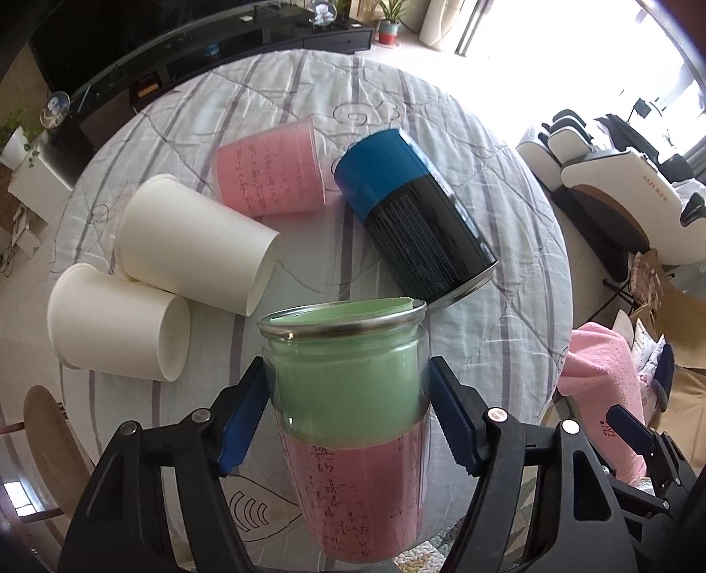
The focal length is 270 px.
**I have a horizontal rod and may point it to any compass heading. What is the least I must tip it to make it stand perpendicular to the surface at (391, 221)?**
30°

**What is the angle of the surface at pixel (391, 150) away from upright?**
79°

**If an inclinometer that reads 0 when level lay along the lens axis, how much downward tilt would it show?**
73°

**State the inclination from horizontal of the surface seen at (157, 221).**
20°

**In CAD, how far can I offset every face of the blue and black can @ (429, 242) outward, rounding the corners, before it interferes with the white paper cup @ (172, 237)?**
0.051 m

